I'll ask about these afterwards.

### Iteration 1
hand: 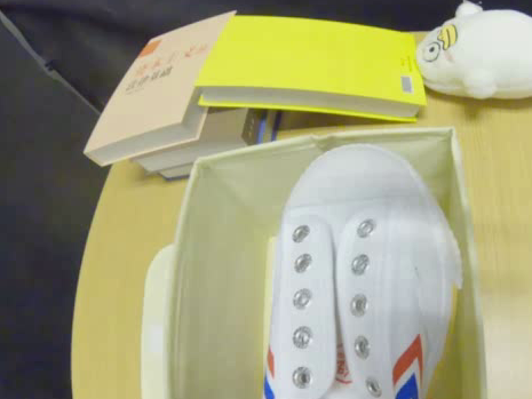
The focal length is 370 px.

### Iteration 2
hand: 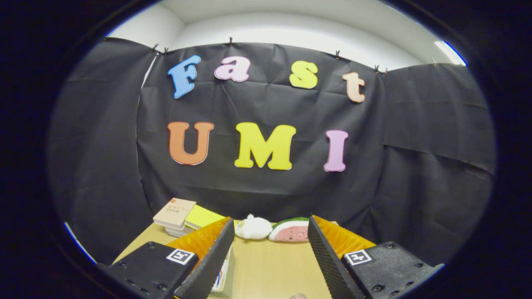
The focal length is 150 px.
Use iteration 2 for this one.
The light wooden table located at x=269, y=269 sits 0.412m from the camera.
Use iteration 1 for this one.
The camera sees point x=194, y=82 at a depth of 0.413m.
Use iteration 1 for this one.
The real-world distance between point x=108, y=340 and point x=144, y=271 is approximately 0.132m.
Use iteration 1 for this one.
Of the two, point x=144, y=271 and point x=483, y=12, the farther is point x=144, y=271.
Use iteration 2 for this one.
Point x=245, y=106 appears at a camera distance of 0.814m.
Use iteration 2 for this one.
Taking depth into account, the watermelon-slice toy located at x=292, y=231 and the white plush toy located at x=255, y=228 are 0.179m apart.
